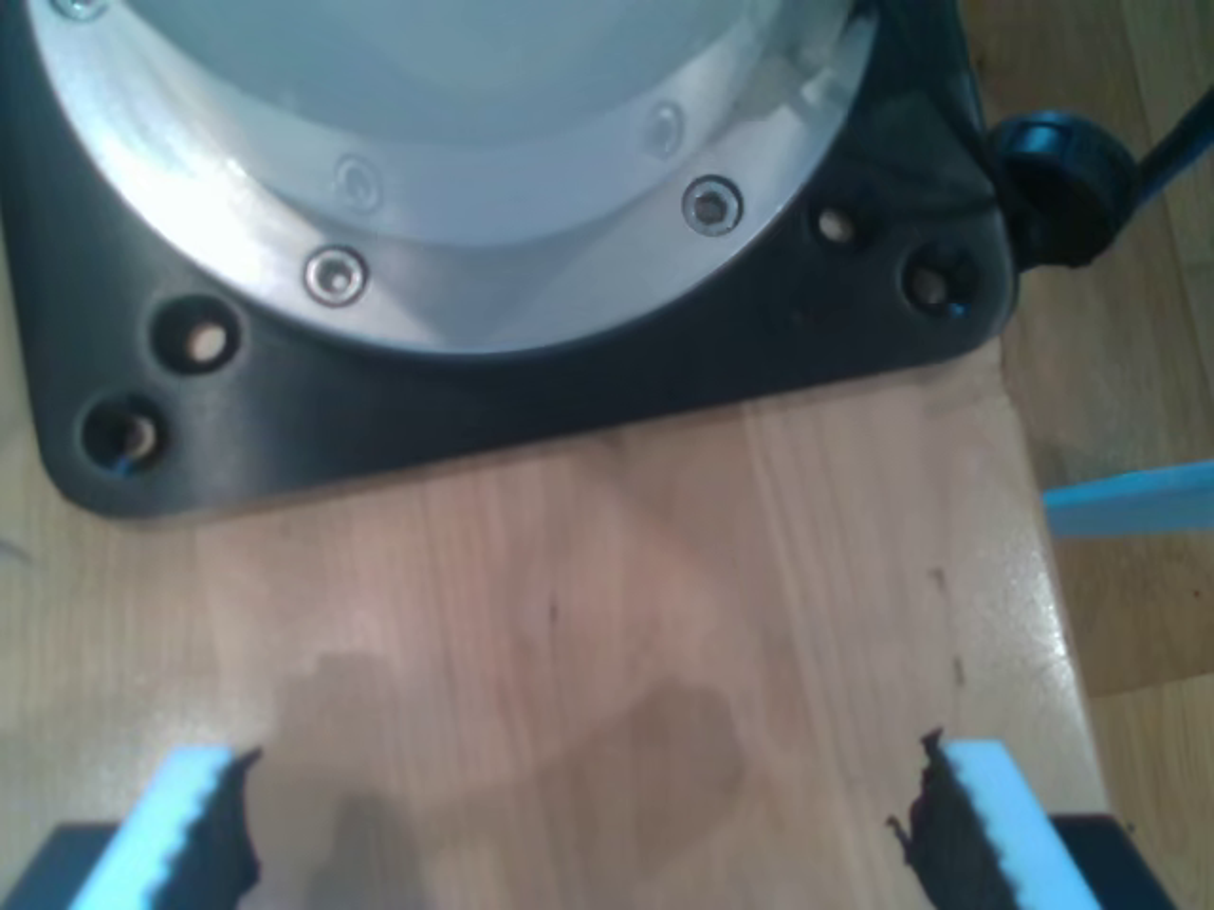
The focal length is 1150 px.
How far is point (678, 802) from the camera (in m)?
0.172
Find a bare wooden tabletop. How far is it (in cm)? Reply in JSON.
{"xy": [626, 571], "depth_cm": 17.4}
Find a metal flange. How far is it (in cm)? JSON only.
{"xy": [477, 154], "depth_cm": 10.2}
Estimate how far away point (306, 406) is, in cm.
16.9
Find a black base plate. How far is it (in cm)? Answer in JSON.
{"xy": [571, 399], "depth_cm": 15.9}
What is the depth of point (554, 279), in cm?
14.7
